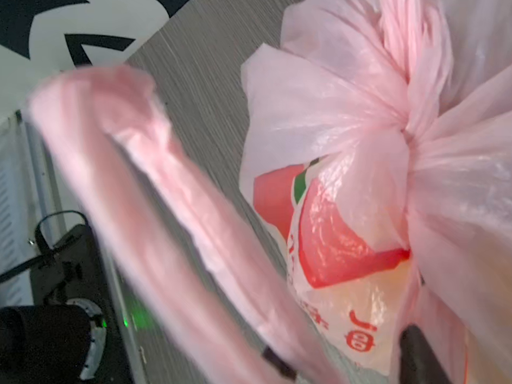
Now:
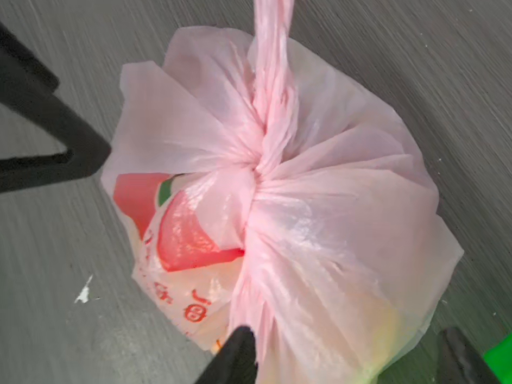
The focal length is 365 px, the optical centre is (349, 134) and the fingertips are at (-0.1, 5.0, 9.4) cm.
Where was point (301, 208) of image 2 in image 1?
[489, 168]
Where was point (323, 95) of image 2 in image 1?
[479, 10]
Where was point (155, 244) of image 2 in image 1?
[297, 253]
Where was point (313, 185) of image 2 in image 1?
[500, 133]
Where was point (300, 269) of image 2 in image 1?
out of view
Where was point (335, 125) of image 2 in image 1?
[507, 50]
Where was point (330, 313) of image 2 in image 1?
out of view
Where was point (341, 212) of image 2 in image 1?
out of view
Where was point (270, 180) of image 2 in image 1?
[429, 140]
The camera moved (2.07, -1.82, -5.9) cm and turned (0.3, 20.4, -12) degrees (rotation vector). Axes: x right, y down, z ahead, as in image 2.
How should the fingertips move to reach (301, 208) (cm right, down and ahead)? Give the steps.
In image 1: (489, 168)
Lens distortion: small
With the camera's turn undone = (489, 168) rotated by (-0.3, -20.4, 12) degrees = (344, 181)
Shift in x = 344 - 301 = 43 px
Pixels from centre = 344 - 349 = -5 px
Depth = (focal length · move right - pixels from centre · move ahead) / shift = (365 · 2.07 - (-5) · (-5.9)) / 43 = (755.55 - 29.5) / 43 = 726.05 / 43 = 16.9 cm
Right of the camera ≈ -2.2 cm
Down from the camera ≈ 3.2 cm
Offset = (right, down, depth) - fingertips = (-2.2, 3.2, 16.9) - (-0.1, 5.0, 9.4) = (-2.1, -1.8, 7.5) cm
Between the fingers? no
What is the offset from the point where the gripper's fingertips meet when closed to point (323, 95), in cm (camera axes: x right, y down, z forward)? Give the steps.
In image 1: (479, 10)
Lens distortion: small
With the camera's turn undone = (479, 10) rotated by (-0.3, -20.4, 12) degrees = (365, 35)
Shift in y = 35 - 95 = -60 px
Pixels from centre = 35 - 134 = -99 px
Depth = (focal length · move down - pixels from centre · move ahead) / shift = (365 · (-1.82) - (-99) · (-5.9)) / (-60) = (-664.3 - 584.1) / (-60) = -1248.4 / (-60) = 20.8 cm
Right of the camera = (x - centre x) · depth / focal length = (323 - 349) · 20.8 / 365 = -1.5 cm
Down from the camera = (y - centre y) · depth / focal length = (95 - 134) · 20.8 / 365 = -2.2 cm
Offset = (right, down, depth) - fingertips = (-1.5, -2.2, 20.8) - (-0.1, 5.0, 9.4) = (-1.4, -7.2, 11.4) cm
Between the fingers? no
